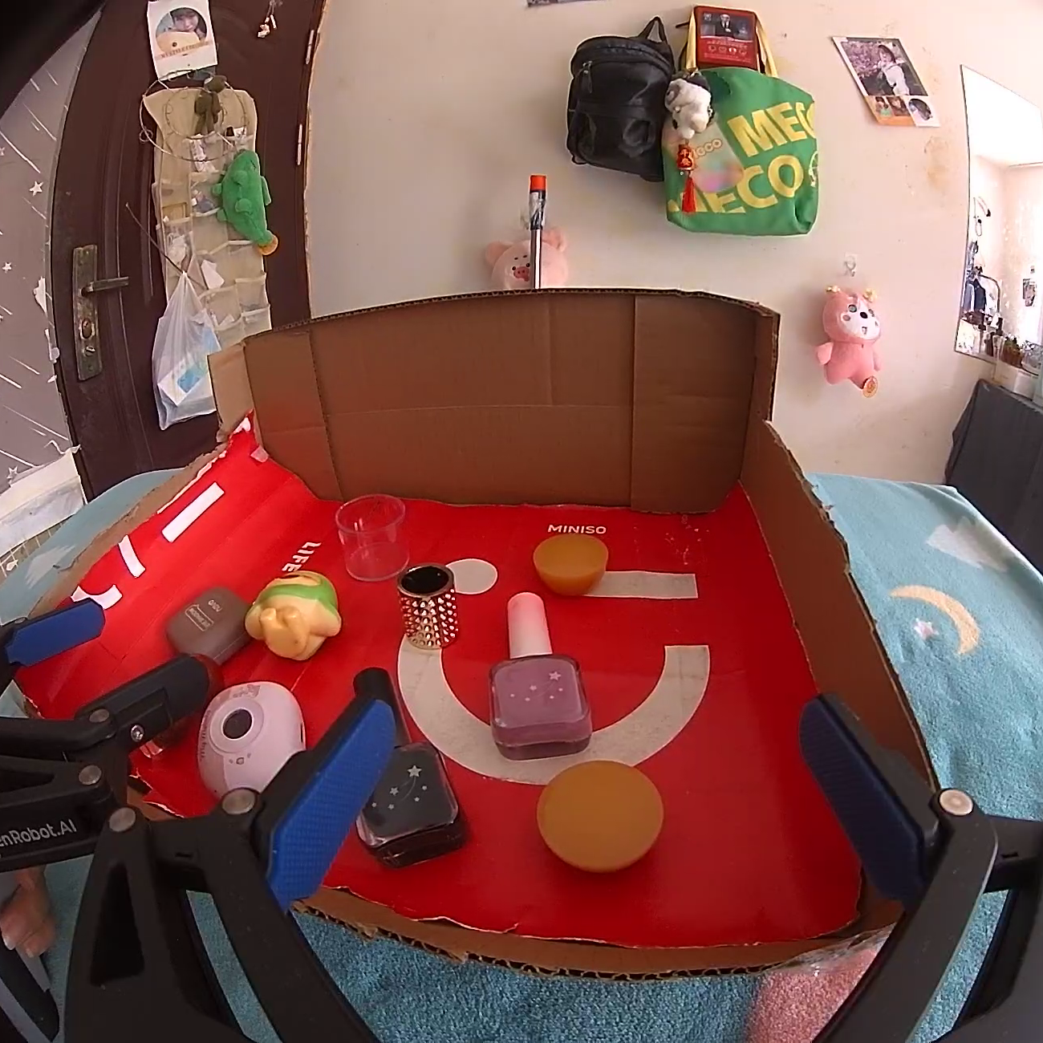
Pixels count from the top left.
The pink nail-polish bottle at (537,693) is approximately 3.2 cm in width.
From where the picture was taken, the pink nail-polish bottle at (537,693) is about 16.5 cm away.
